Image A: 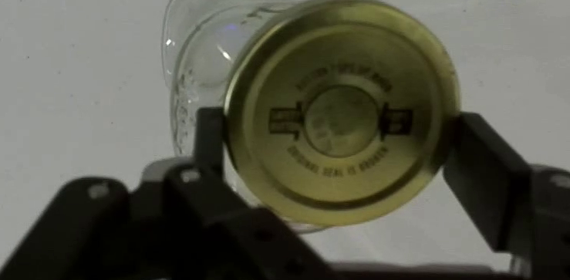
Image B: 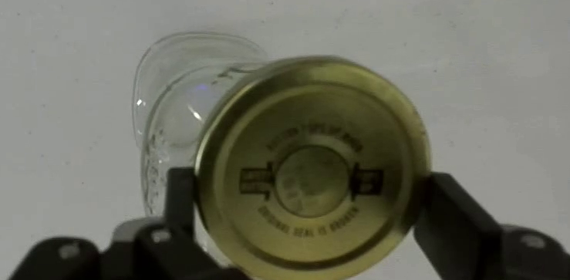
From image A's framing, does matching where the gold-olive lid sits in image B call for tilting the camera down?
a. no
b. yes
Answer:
a. no
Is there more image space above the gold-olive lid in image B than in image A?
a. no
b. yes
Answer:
b. yes
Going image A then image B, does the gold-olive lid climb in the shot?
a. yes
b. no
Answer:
b. no
